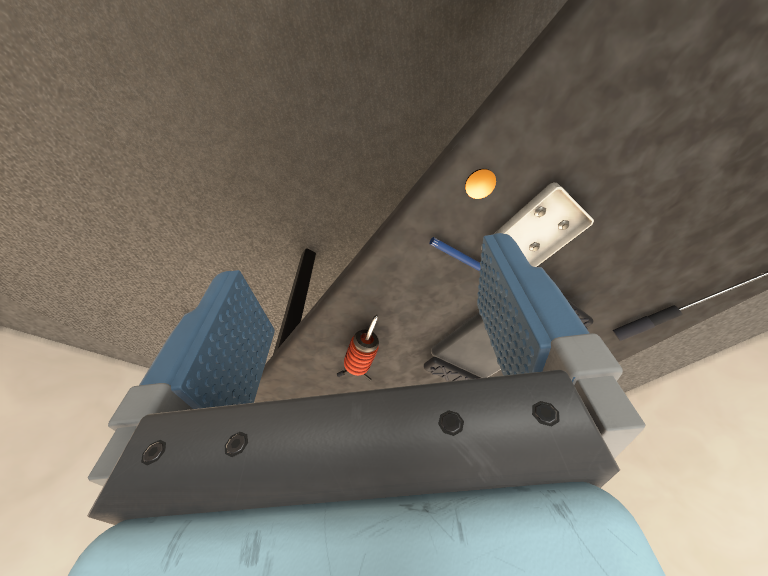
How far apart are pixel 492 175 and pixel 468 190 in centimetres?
4.4

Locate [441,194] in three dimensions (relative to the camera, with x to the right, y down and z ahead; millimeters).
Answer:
(101, -165, 542)

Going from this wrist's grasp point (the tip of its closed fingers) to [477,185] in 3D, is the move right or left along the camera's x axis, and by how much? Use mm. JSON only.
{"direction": "right", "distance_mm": 168}

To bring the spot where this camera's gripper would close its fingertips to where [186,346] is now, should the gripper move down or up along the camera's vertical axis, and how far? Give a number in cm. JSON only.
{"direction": "down", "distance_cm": 1.8}

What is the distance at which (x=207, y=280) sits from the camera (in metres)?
1.654

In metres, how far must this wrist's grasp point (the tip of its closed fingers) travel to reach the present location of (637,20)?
0.544

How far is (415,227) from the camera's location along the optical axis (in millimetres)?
585

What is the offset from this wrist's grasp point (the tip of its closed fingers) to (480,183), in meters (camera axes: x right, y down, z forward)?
(0.172, -0.179, 0.393)

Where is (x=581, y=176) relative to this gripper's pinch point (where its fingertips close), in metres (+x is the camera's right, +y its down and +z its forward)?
(0.347, -0.192, 0.397)

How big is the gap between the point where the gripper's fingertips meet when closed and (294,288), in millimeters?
1236

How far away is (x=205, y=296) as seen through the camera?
0.364ft

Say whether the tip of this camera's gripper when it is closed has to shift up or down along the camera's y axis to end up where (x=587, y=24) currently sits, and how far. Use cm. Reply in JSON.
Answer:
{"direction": "up", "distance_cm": 33.8}

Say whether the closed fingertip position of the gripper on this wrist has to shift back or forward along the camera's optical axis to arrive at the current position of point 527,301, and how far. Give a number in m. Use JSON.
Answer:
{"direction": "back", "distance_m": 0.043}

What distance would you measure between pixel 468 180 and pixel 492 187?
46 mm

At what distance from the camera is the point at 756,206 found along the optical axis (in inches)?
22.78

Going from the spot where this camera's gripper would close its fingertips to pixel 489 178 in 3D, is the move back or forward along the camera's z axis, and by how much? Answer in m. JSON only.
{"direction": "forward", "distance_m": 0.389}

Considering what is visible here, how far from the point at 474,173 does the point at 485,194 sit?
4.6 cm

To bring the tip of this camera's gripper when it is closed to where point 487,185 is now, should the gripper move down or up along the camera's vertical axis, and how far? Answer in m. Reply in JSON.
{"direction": "up", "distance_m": 0.176}

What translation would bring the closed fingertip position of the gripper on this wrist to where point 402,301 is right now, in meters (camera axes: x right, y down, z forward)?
(0.050, 0.031, 0.584)

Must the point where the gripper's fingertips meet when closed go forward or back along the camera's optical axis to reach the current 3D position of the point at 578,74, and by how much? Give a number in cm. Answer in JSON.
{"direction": "forward", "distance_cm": 29.9}
